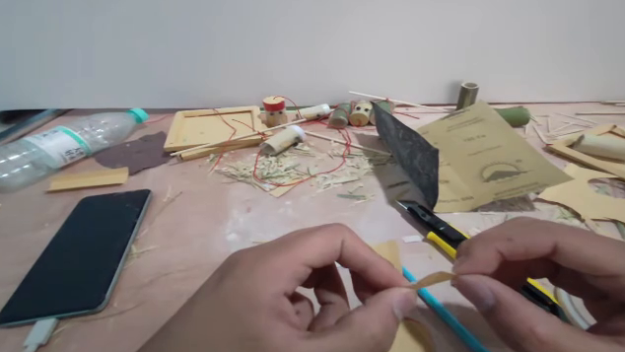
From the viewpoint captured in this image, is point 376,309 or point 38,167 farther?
point 38,167

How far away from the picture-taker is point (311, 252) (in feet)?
0.480

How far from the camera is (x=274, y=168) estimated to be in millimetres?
397

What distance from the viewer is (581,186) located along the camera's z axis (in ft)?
1.092

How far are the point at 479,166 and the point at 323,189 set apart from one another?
0.179 m

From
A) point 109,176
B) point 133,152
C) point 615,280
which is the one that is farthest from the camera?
point 133,152

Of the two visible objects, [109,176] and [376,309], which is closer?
[376,309]

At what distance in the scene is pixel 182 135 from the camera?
45.8 cm

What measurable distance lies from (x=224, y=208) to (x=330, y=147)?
0.176 meters

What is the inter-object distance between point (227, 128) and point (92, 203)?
0.213m

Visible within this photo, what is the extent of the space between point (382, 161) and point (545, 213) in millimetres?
179

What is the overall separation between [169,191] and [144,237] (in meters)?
0.078

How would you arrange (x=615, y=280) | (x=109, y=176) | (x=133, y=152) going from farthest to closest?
(x=133, y=152)
(x=109, y=176)
(x=615, y=280)

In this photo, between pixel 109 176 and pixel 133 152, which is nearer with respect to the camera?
pixel 109 176

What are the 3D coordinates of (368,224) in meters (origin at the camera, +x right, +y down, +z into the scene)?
(0.055, 0.060, 0.313)

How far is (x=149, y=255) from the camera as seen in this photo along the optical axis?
30.2 centimetres

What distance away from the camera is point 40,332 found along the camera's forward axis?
0.801 feet

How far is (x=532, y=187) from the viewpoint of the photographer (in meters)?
0.299

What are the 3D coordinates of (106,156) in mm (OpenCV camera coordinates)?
(-296, -39, 452)

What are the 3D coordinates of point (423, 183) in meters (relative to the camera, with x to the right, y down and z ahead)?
(0.116, 0.009, 0.327)

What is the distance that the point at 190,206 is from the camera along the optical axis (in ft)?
1.157

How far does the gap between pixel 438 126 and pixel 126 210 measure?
0.407 meters

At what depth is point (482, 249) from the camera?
5.63 inches
